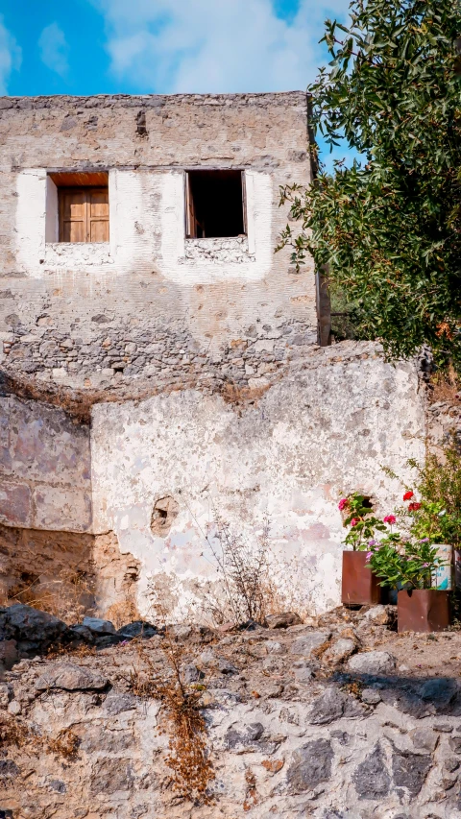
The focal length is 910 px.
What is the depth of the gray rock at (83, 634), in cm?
650.0
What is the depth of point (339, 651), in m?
6.047
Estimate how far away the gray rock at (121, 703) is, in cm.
553.5
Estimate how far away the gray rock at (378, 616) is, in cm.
710.2
